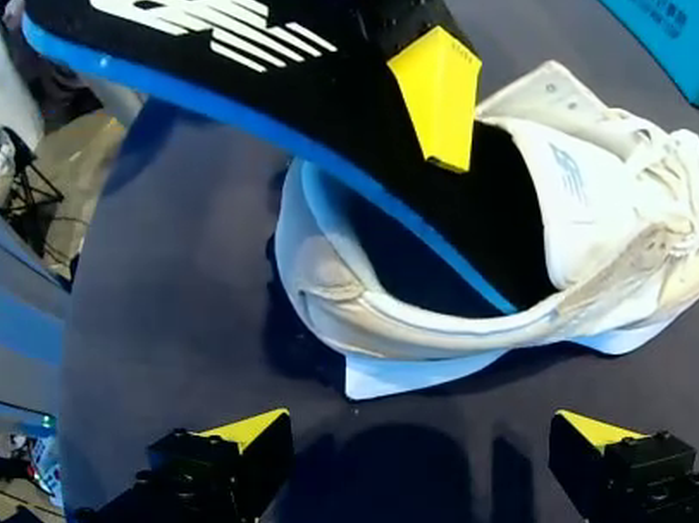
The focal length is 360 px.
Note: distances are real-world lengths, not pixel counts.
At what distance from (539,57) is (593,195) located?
298 millimetres

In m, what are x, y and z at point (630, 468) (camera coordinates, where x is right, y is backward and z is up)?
(0.060, -0.052, -0.046)

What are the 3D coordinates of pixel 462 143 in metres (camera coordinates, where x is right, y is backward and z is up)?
(0.031, -0.095, 0.034)

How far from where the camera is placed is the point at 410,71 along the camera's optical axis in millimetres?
91

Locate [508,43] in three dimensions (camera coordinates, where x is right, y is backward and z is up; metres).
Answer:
(0.156, -0.311, 0.239)

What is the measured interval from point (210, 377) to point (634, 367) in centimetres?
25.5

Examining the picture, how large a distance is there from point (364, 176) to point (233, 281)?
168 mm

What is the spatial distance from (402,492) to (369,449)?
29mm

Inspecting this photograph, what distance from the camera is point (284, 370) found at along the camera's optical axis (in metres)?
0.19

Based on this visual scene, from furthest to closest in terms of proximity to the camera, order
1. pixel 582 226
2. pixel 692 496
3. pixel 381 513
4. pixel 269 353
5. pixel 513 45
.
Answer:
1. pixel 513 45
2. pixel 269 353
3. pixel 381 513
4. pixel 582 226
5. pixel 692 496

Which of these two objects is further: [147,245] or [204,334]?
[147,245]

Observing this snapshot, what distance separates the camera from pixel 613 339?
150 millimetres

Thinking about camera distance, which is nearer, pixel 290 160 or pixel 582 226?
pixel 582 226

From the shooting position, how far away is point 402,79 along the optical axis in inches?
3.65

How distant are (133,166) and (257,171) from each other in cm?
15.0

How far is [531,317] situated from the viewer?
0.10m

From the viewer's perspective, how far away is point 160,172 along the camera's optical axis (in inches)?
11.25

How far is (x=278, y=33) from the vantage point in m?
0.07

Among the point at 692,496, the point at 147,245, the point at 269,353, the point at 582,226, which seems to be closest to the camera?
the point at 692,496

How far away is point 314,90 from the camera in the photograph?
74 millimetres

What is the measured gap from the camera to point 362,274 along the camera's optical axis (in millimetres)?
104

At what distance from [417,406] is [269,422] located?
10.8 cm
